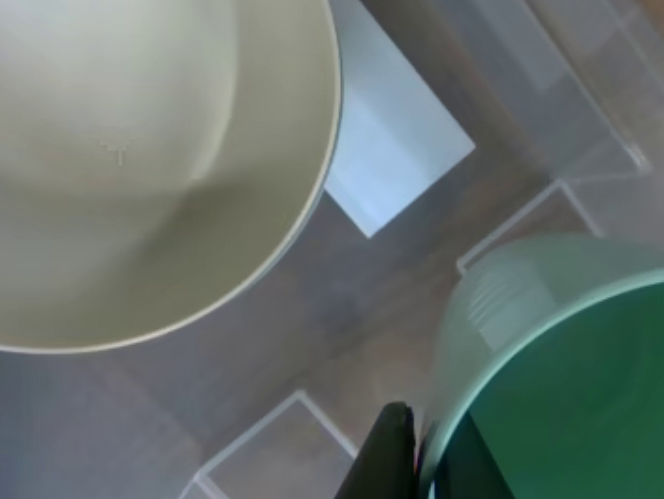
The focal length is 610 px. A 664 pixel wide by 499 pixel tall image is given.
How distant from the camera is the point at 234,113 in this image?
0.900ft

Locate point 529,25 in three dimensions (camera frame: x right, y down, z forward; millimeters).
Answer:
(98, -112, 288)

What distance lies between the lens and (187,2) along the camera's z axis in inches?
10.47

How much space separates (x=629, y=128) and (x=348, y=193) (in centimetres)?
14.9

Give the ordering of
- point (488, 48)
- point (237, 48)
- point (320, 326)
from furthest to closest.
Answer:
point (320, 326), point (488, 48), point (237, 48)

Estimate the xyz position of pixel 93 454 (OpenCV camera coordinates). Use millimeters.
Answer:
(-117, 102, 334)

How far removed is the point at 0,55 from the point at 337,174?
0.486 ft

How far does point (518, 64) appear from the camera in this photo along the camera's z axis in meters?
0.292

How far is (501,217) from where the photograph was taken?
0.305 metres

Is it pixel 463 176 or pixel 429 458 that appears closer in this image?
pixel 429 458

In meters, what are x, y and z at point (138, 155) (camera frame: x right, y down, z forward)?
(-0.083, -0.041, 0.281)

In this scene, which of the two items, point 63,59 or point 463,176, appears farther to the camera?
point 463,176

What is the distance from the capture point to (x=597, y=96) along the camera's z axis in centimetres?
29.3

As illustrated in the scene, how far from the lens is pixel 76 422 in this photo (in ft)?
1.086

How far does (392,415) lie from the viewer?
88mm

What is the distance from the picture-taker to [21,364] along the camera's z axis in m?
0.326

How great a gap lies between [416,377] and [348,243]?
0.079 meters

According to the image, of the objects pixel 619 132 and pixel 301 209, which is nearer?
pixel 301 209

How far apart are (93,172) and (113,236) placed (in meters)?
0.029

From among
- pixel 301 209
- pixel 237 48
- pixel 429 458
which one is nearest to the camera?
pixel 429 458

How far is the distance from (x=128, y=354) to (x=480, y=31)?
0.776ft

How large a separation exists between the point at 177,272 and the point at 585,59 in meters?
0.219

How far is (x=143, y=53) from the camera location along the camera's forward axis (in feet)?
0.895
